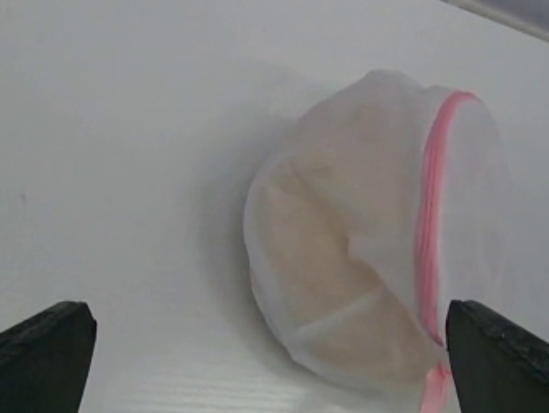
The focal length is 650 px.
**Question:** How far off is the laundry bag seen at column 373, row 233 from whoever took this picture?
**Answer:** 32.6 cm.

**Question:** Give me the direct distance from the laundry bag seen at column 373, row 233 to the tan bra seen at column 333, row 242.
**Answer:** 2.7 cm.

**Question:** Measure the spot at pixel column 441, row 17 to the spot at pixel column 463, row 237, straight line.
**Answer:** 29.6 cm.

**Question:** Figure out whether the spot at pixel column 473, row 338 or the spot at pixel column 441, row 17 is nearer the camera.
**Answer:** The spot at pixel column 473, row 338.

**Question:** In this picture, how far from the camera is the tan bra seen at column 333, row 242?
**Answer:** 34.6 cm.

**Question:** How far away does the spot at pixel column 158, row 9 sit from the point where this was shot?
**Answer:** 43.1 cm.

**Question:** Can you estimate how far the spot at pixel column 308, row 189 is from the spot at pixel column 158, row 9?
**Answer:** 16.9 cm.

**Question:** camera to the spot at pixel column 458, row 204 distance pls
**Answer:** 32.5 cm.

